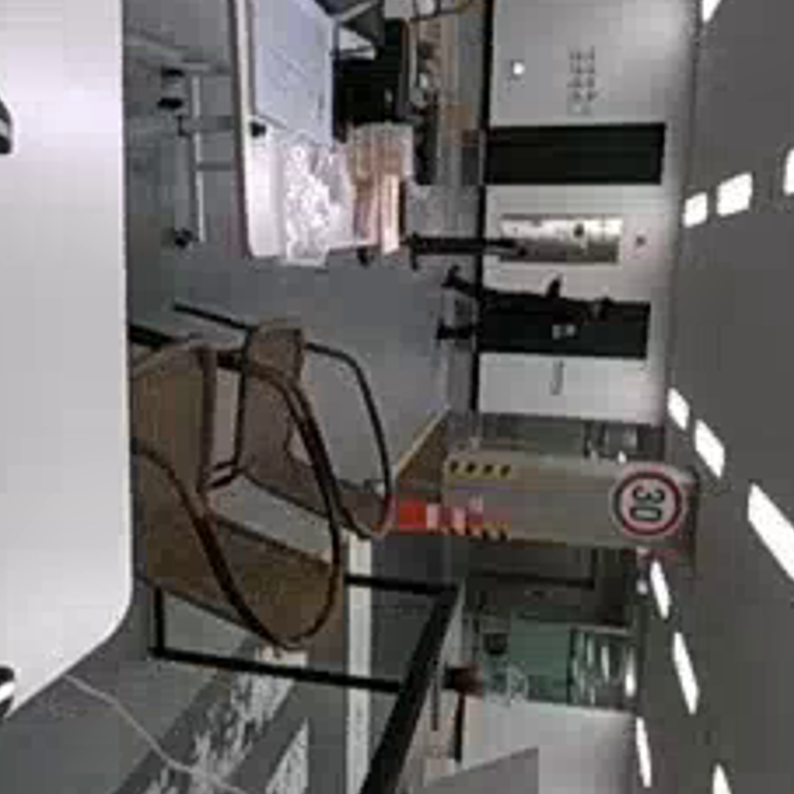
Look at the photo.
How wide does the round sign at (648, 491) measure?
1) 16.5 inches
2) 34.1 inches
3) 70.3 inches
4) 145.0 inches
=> 1
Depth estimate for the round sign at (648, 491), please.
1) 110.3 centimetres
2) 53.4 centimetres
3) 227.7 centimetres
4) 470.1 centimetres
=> 4
